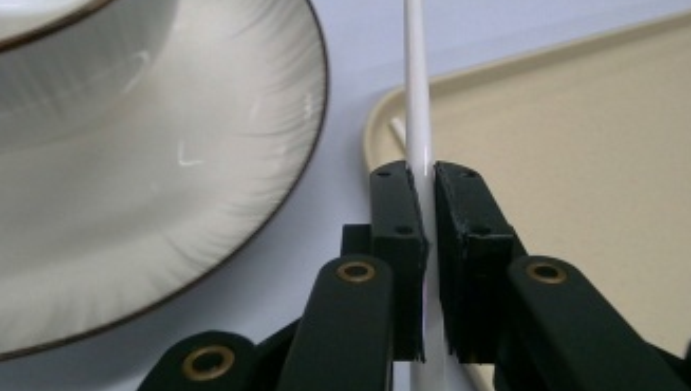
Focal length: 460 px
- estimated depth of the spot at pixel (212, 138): 17 cm.
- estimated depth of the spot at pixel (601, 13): 26 cm.
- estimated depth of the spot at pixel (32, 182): 15 cm.
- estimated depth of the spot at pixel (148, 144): 16 cm.
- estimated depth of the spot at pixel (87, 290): 13 cm.
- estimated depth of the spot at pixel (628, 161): 21 cm.
